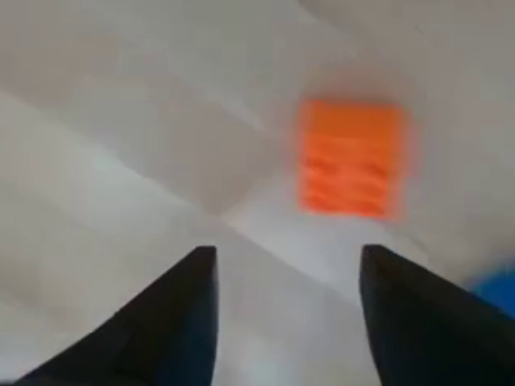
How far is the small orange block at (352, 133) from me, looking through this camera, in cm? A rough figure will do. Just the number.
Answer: 16
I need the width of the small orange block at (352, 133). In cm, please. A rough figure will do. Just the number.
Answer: 3
